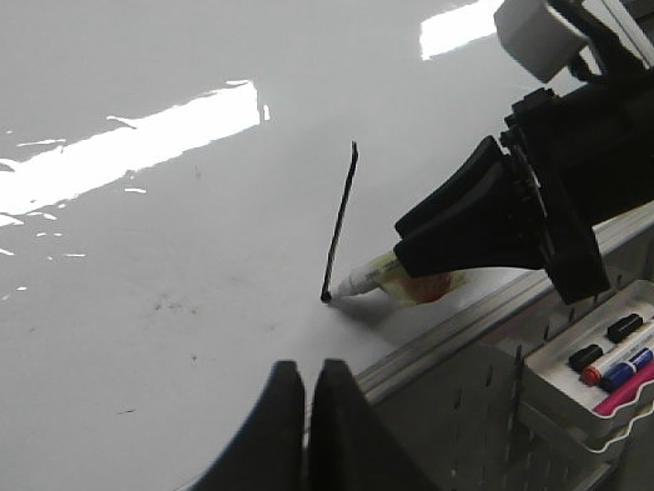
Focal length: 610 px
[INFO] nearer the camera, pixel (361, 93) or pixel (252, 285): Pixel (252, 285)
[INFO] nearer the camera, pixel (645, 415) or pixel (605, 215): Pixel (605, 215)
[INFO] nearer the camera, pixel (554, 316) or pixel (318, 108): Pixel (318, 108)
